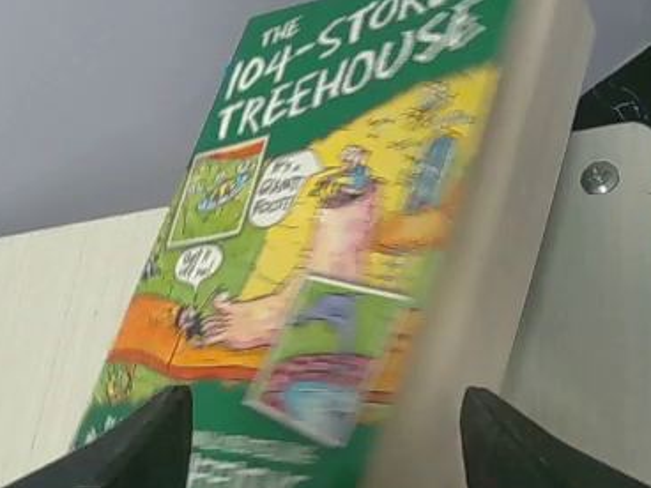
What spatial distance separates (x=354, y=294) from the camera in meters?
0.18

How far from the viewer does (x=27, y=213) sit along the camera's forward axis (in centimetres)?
50.1

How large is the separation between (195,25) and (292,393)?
0.34m

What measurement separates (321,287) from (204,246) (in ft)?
0.18

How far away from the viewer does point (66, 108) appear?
460 mm

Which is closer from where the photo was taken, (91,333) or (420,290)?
(420,290)

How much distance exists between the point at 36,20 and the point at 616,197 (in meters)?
0.34

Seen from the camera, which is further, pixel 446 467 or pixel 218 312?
pixel 218 312

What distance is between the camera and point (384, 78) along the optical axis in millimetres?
216

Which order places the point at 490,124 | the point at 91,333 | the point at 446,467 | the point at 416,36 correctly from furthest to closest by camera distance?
1. the point at 91,333
2. the point at 416,36
3. the point at 490,124
4. the point at 446,467

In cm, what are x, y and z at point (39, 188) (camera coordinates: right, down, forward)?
(-20.0, -3.8, 49.2)

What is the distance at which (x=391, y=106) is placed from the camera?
208mm

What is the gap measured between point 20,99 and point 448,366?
370mm

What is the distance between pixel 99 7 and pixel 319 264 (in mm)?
302

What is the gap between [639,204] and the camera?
0.720 feet

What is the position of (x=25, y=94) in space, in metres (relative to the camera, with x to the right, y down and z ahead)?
(-0.186, -0.092, 0.442)

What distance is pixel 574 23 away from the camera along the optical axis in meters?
0.21

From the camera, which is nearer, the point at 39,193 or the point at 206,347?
the point at 206,347

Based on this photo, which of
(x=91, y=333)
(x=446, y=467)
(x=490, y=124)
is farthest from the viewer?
(x=91, y=333)

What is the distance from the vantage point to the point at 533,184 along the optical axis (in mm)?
200

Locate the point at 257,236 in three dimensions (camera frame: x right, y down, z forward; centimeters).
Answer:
(-2.1, -0.2, 21.6)

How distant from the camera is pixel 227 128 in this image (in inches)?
9.99
